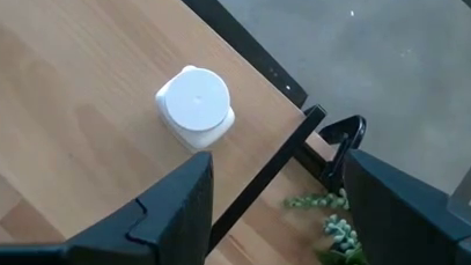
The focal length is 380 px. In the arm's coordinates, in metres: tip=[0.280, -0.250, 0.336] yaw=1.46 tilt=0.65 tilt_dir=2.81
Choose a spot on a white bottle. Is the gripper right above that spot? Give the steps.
White bottle: at (193, 107)
Where the gripper would land: (221, 191)
Error right in the image ≈ -0.026 m
Error up in the image ≈ 0.045 m
Image right, in the arm's axes = (cos(yaw), sin(yaw)) = (cos(1.46), sin(1.46)) = (0.111, 0.994)
Image up, in the arm's axes = (-sin(yaw), cos(yaw)) = (-0.994, 0.111)
Move = error right × image right + error up × image up = -0.026 × (0.111, 0.994) + 0.045 × (-0.994, 0.111) = (-0.048, -0.021) m
New position = tip + move = (0.280, -0.250) + (-0.048, -0.021) = (0.232, -0.271) m
Distance to move = √((-0.048)² + (-0.021)²) = 0.052 m
Lined up (within 0.02 m)? 0.052 ≥ 0.02, so no
